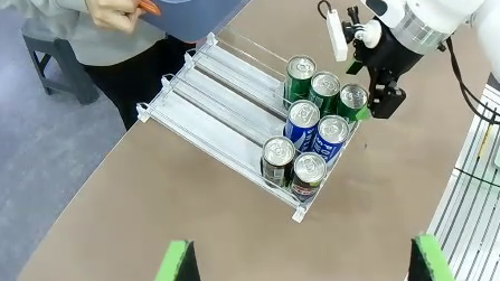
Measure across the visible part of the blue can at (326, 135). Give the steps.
Real size ≈ 4.5 cm
Opposite edges: (318, 130), (342, 144)
Size in pixels = √((342 − 318)² + (144 − 130)²) = 28 px
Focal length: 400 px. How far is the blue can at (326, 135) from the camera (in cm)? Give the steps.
Depth = focal length × real size / size in pixels = 400 × 4.5 / 28 = 64.3 cm
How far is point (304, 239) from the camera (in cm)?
69.7
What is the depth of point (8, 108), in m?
1.64
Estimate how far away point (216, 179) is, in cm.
72.5
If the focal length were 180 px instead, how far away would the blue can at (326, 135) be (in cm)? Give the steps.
Depth = focal length × real size / size in pixels = 180 × 4.5 / 28 = 28.9 cm
